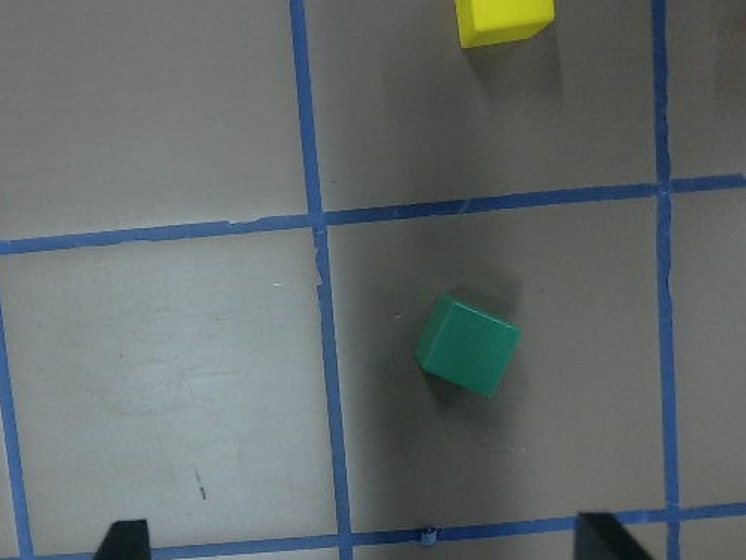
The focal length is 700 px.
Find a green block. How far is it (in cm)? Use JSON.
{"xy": [467, 346], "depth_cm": 44.7}
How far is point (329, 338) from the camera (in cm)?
50.1
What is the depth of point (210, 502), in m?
0.517
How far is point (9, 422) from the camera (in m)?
0.514
